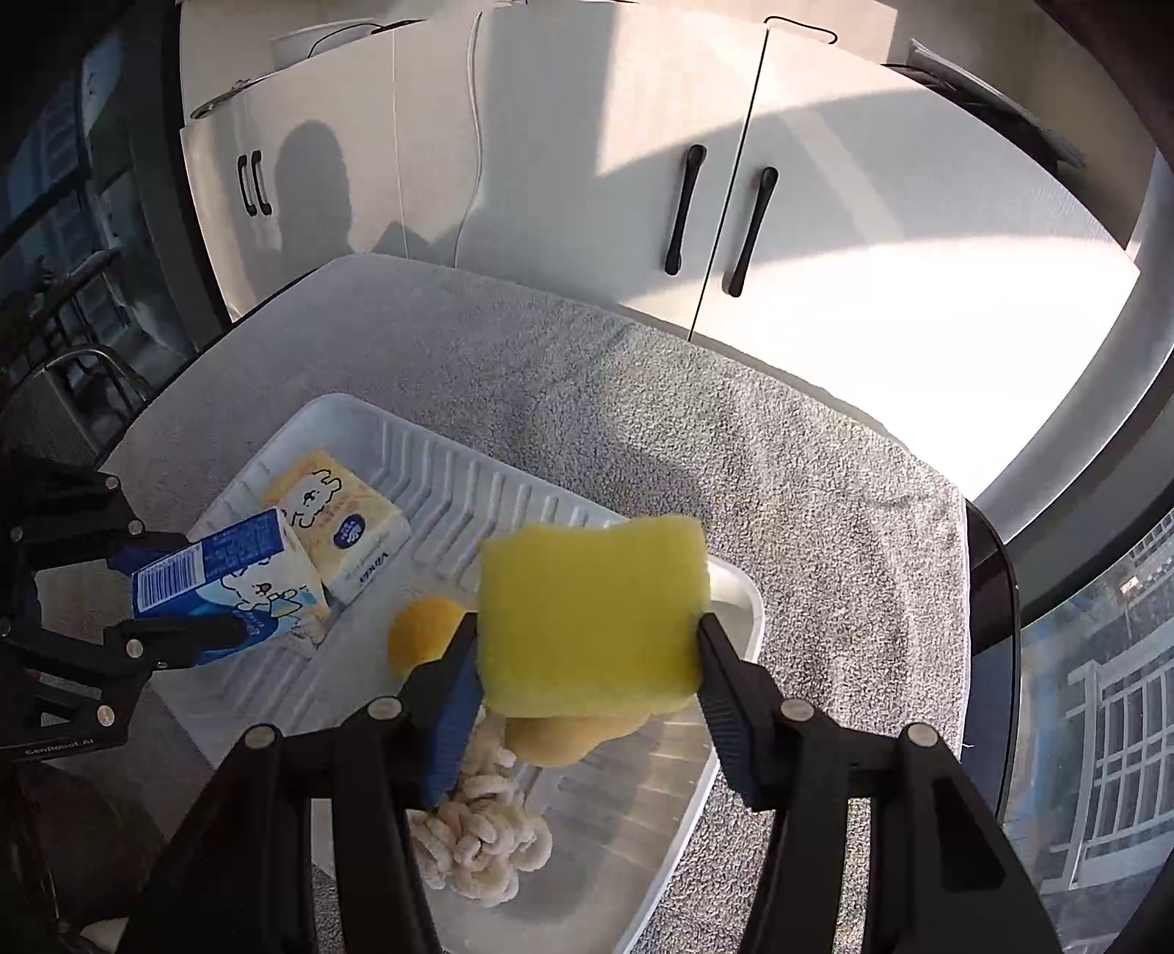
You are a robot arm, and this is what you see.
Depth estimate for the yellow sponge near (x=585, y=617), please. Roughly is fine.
11 centimetres
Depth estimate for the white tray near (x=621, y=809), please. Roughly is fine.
16 centimetres
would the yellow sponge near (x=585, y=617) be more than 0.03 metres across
Yes
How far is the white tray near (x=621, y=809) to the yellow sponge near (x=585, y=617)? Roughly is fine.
11 centimetres
